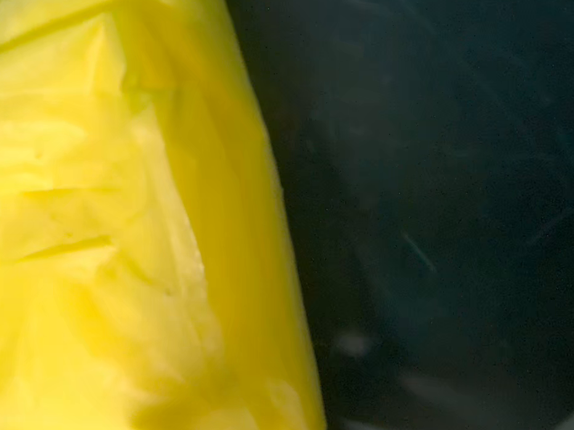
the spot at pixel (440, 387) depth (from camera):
0.09m
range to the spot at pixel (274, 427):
0.08m
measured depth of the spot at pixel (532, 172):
0.07m
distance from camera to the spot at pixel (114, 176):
0.08m
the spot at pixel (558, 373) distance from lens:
0.08m
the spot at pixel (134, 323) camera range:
0.09m
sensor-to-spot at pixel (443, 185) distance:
0.08m
